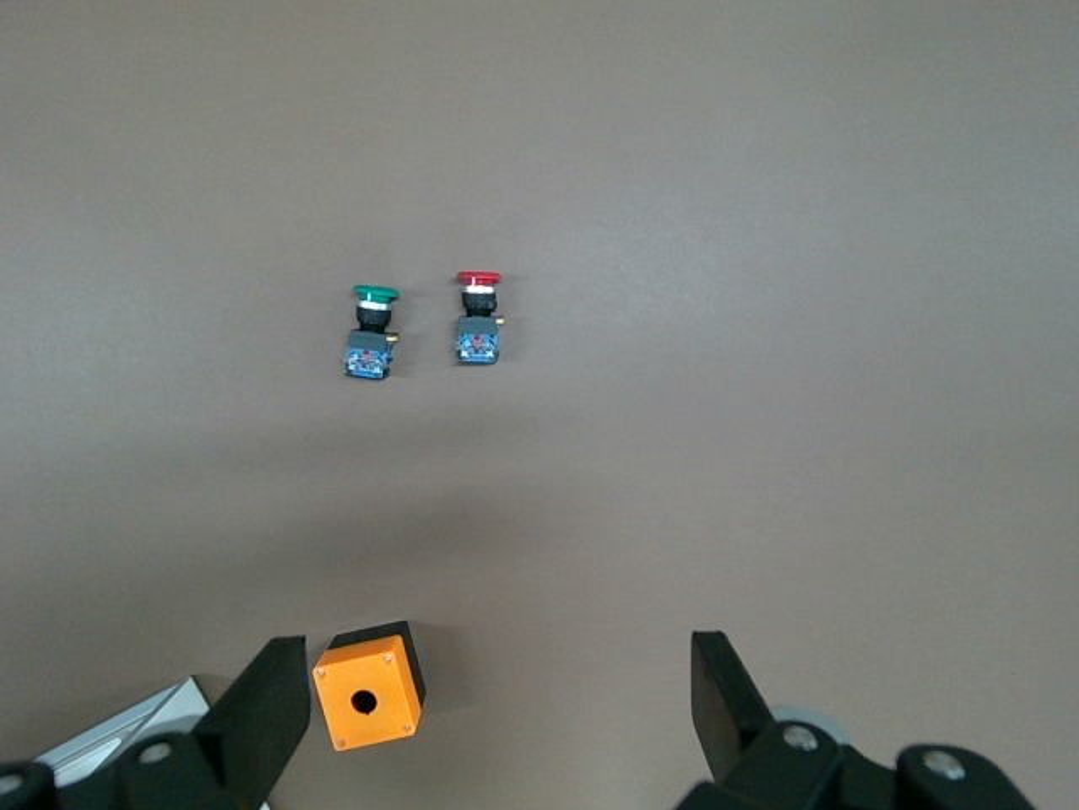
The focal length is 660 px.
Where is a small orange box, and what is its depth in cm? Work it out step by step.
Pixel: (368, 685)
Edge pixels: (357, 636), (380, 743)
Span in the image = √((380 − 357)² + (743 − 636)²) = 109 px
True span ≈ 9.3 cm
Depth = focal length × true span ÷ span in the image = 660 × 9.3 ÷ 109 = 56.3 cm
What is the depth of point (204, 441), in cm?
59.2
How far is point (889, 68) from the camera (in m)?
0.556
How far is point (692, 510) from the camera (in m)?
0.603
